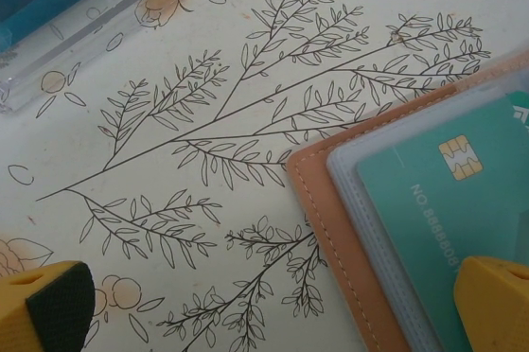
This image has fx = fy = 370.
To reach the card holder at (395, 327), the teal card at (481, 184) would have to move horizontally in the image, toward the left.
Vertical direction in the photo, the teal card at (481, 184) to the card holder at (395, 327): down.
